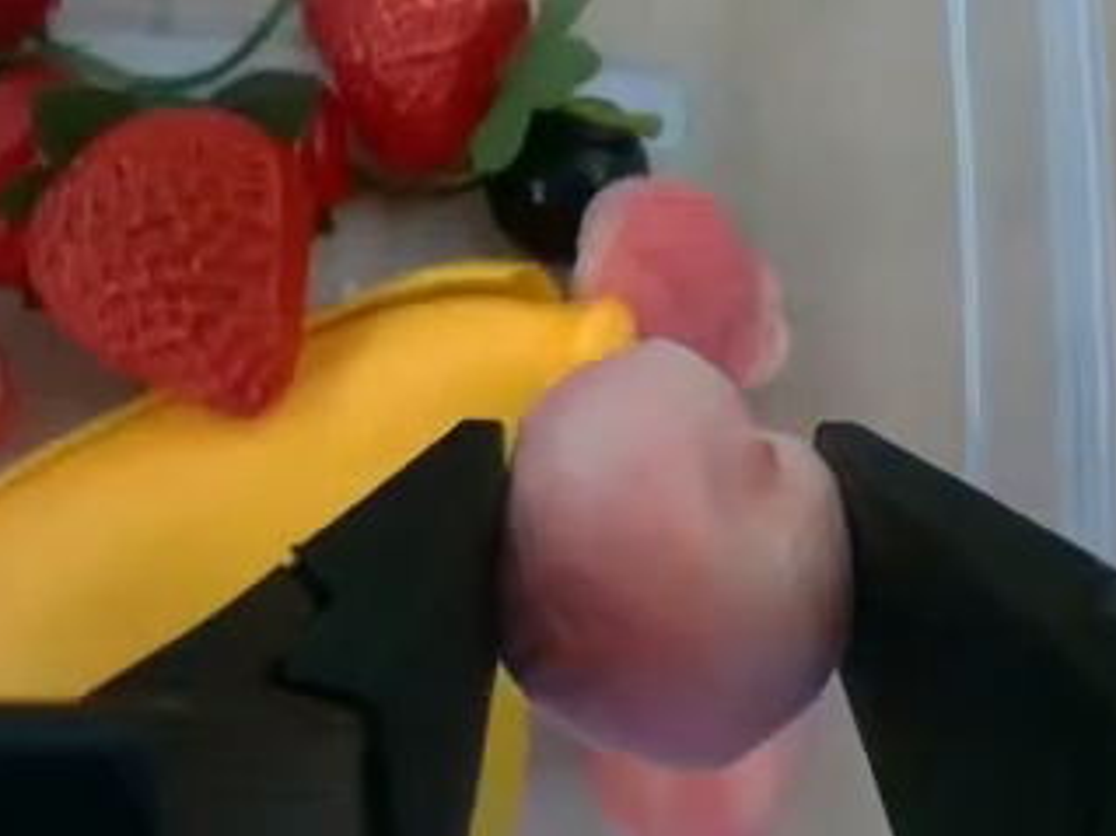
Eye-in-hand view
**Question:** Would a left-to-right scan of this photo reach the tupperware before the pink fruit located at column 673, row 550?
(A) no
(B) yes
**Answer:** (A)

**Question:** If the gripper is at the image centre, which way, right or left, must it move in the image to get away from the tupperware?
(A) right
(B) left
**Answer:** (B)

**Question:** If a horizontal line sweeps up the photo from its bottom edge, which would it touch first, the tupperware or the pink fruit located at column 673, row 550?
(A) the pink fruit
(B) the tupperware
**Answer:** (A)

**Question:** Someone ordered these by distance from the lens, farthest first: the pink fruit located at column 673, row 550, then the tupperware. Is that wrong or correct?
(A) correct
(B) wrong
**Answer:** (B)

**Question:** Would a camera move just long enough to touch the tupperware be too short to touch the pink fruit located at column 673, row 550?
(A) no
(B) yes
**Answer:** (A)

